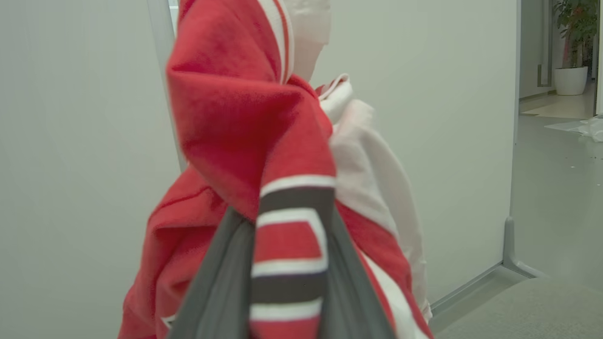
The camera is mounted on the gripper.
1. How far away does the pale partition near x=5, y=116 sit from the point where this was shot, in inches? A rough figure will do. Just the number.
14
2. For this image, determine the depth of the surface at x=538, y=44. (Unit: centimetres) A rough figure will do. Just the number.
393
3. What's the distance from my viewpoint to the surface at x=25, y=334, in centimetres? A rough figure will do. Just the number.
43
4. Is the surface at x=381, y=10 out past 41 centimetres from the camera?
Yes.
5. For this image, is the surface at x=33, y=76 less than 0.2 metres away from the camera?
No.
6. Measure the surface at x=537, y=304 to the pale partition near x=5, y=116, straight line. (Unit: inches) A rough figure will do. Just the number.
36
